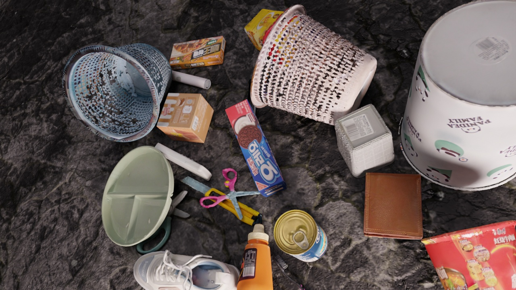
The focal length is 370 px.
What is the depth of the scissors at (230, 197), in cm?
78.9
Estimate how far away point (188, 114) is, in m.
0.852
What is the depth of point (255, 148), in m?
0.761
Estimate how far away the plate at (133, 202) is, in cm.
84.1
